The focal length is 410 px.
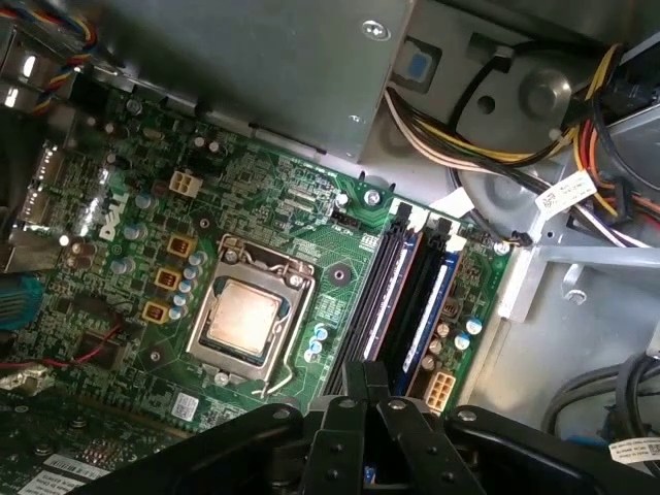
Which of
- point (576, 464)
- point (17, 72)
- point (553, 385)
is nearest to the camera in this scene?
point (576, 464)

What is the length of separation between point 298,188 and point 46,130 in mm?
111

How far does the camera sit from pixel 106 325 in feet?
0.703

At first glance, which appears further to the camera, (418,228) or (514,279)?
(514,279)

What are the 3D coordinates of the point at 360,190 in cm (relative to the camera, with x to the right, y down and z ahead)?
(1.5, -3.2, 21.2)

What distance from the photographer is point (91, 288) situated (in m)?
0.214

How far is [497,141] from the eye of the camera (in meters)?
0.220

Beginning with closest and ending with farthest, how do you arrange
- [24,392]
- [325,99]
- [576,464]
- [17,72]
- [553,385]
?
[576,464] < [325,99] < [17,72] < [24,392] < [553,385]

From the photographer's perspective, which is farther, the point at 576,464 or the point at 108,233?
the point at 108,233

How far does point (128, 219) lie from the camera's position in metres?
0.213

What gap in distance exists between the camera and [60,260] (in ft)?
0.701

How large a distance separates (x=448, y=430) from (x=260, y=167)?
0.154m

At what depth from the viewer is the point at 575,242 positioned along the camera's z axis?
215 millimetres

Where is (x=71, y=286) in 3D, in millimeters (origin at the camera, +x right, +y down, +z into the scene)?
(-137, 18, 214)

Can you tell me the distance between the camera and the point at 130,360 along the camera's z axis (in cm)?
21.5

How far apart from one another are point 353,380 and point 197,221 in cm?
12.1

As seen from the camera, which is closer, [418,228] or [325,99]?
[325,99]

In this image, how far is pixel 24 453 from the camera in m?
0.163

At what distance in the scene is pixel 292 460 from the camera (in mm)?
102

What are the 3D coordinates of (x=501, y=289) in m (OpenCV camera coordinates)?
(0.093, 0.020, 0.221)

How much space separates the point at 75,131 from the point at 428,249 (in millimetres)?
179

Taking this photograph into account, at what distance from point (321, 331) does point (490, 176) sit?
0.406ft

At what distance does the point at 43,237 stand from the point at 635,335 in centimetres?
33.0
